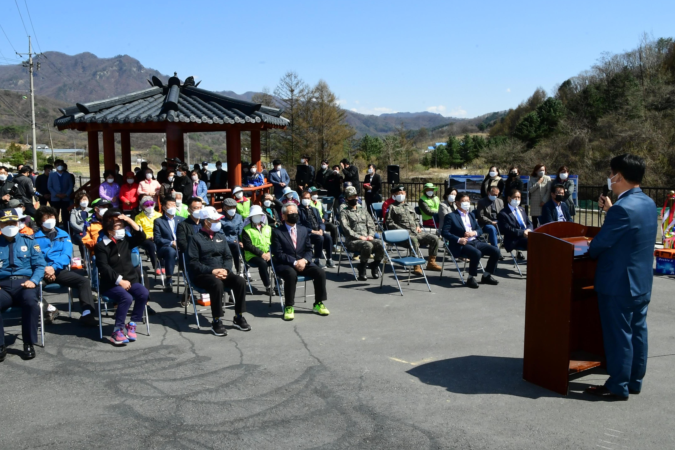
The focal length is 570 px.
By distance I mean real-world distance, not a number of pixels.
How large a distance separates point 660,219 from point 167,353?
13.1m

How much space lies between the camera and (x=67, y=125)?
11813mm

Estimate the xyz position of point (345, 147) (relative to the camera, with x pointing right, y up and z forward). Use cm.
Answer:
(55, 535, 3946)

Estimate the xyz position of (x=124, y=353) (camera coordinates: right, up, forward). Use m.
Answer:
(-2.31, -1.38, 6.16)

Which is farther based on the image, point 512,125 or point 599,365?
point 512,125

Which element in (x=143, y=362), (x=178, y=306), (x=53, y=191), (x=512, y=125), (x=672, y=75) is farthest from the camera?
(x=512, y=125)

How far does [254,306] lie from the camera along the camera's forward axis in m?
8.19

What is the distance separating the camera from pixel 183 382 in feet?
17.4

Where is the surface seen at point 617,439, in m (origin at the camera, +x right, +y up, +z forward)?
(2.00, -1.53, 4.16)

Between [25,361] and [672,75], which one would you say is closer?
[25,361]

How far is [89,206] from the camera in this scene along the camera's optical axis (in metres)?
10.6

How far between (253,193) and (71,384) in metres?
8.14

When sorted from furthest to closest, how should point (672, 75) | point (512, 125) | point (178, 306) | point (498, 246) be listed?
1. point (512, 125)
2. point (672, 75)
3. point (498, 246)
4. point (178, 306)

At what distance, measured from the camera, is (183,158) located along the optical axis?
1387 cm

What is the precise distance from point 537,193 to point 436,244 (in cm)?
342

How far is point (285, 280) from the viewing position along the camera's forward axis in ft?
25.2

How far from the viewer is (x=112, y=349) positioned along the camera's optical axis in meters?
6.27

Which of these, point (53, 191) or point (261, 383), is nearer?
point (261, 383)

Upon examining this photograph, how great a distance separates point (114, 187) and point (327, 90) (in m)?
25.3

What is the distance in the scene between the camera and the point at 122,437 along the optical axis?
4.23 metres

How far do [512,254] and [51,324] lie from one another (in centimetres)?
733

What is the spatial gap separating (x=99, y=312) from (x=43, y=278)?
91 cm

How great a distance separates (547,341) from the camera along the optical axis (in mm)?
4996
